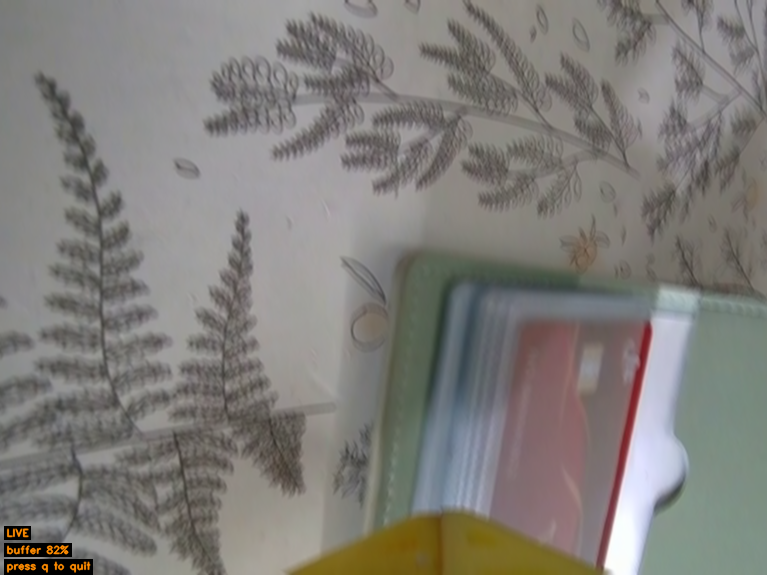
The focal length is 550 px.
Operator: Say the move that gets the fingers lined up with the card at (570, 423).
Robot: Right by 2.9 centimetres, up by 0.2 centimetres.
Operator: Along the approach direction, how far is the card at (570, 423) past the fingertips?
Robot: About 3.2 centimetres.
